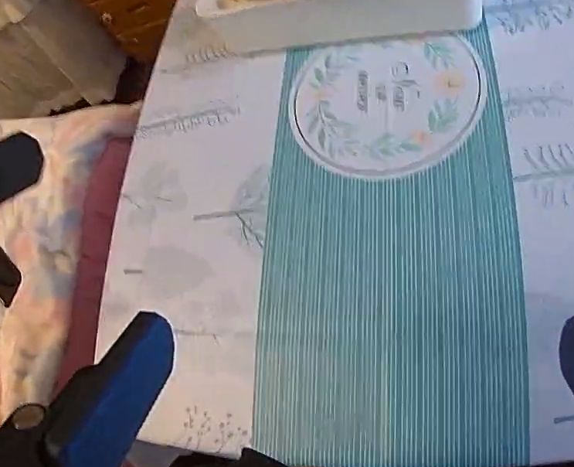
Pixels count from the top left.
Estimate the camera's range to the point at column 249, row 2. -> 49.4 centimetres
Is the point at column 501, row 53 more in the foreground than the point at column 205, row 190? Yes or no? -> yes
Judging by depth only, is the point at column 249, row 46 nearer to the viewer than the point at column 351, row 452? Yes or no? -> no
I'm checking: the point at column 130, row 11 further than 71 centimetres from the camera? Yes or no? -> yes
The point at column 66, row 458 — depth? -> 7.9 centimetres
